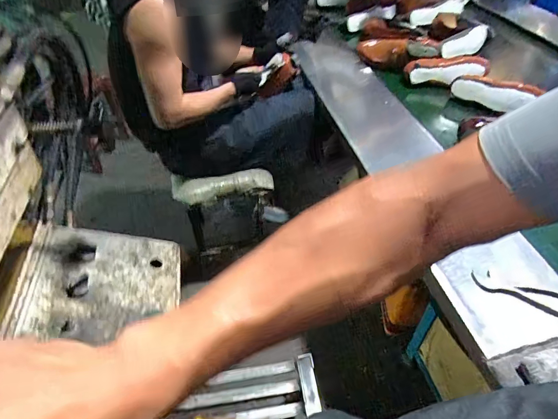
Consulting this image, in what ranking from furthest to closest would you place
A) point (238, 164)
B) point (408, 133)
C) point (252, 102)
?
1. point (408, 133)
2. point (238, 164)
3. point (252, 102)

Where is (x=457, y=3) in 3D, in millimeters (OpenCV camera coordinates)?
(841, -972, 1795)

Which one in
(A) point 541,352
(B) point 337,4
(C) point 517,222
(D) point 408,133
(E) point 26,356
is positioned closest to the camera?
(E) point 26,356

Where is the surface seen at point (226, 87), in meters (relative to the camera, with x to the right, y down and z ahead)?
(-0.149, -0.345, 1.079)

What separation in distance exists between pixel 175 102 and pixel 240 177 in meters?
0.330

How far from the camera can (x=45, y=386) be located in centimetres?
21.3

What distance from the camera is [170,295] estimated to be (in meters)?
0.620

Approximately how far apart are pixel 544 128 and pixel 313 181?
1.267 meters

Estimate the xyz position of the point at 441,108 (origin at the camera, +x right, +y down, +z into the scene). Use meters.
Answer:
(0.566, -0.349, 1.320)

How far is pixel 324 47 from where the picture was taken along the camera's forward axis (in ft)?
5.063

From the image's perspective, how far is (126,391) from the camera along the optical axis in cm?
21.9

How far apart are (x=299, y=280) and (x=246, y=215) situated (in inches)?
46.12

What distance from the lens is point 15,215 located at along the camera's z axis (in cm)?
43.9

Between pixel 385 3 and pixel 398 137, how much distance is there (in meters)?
0.606

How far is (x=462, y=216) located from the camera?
0.262 metres

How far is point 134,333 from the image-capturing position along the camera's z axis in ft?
0.819

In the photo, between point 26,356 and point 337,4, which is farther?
point 337,4

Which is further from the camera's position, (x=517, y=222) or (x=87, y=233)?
(x=87, y=233)

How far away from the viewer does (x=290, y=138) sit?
1.335 m

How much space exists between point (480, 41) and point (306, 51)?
27.77 inches

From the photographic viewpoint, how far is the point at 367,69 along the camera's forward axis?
4.432 feet

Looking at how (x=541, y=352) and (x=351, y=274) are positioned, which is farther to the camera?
(x=541, y=352)

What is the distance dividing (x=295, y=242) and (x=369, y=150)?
4.326 feet
